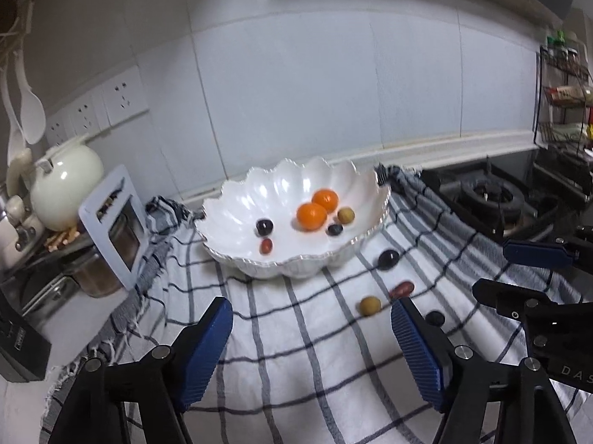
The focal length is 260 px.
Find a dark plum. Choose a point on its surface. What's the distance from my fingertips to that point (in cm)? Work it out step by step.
Where the fingertips would meet: pixel (311, 299), depth ≈ 13.1 cm
Dark plum: pixel (387, 259), depth ≈ 31.9 cm
Forward = object depth - fingertip depth = 31.9 - 13.1 = 18.8 cm
Right of the fingertips ≈ 9.7 cm
Down from the fingertips ≈ 0.0 cm
Total distance = √(forward² + right² + down²) = √(18.8² + 9.7² + 0.0²) = 21.2 cm
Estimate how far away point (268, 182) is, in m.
0.480
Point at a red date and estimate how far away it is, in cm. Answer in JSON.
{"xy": [401, 289], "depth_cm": 28.4}
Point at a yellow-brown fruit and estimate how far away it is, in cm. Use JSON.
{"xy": [370, 306], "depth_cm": 27.0}
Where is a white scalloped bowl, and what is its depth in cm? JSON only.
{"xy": [230, 198], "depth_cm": 43.3}
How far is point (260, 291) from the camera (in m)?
0.327
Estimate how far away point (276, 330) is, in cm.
27.6
